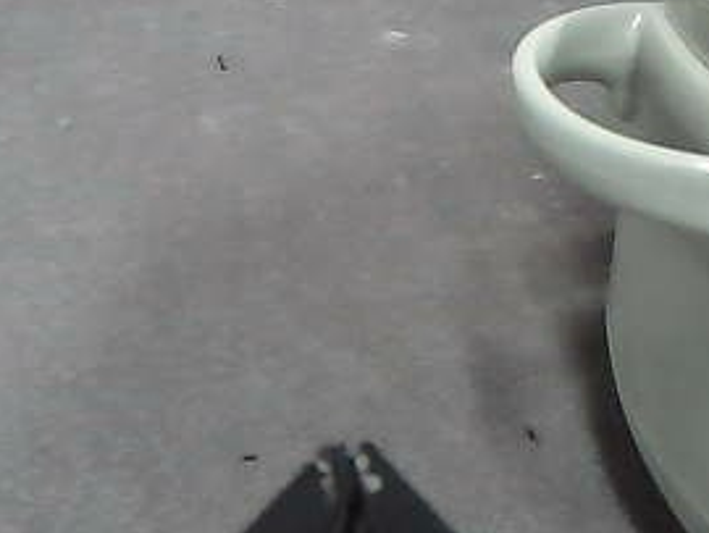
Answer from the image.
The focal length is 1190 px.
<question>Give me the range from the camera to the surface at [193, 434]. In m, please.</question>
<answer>~0.319 m</answer>
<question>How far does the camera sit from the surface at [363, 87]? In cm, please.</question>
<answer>~48.2 cm</answer>
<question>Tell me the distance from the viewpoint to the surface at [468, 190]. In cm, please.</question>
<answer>~41.3 cm</answer>
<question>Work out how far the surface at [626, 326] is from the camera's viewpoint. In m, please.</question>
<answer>~0.274 m</answer>
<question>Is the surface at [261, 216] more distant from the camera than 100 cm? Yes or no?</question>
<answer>no</answer>
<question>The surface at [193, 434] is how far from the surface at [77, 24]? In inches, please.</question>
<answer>~11.7 in</answer>
